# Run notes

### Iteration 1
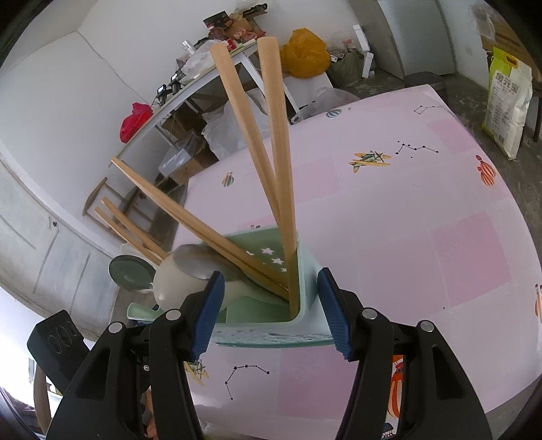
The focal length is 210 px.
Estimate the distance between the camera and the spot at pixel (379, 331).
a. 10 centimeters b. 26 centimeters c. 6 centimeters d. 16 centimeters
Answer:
c
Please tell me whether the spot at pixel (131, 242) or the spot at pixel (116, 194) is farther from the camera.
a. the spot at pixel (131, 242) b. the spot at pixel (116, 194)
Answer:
b
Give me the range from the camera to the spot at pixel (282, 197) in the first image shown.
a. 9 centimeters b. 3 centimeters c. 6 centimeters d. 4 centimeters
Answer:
a
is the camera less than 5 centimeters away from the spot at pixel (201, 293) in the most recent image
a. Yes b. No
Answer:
b

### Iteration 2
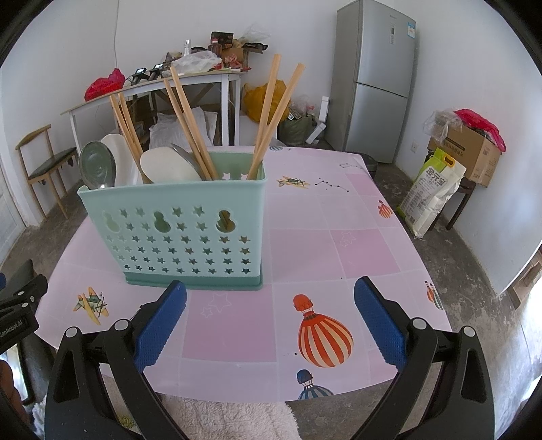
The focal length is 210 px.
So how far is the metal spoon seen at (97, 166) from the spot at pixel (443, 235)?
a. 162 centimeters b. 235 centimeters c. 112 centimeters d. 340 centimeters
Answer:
a
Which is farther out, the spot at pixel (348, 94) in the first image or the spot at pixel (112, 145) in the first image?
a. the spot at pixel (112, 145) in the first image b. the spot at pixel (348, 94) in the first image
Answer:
a
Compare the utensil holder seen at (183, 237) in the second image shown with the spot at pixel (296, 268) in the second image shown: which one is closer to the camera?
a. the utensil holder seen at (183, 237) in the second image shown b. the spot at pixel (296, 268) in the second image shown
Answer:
a
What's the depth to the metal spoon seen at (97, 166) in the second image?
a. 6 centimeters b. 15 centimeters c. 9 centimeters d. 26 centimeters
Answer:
b
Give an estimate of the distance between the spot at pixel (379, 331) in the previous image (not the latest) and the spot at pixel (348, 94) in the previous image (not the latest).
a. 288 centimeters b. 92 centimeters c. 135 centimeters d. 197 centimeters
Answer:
c
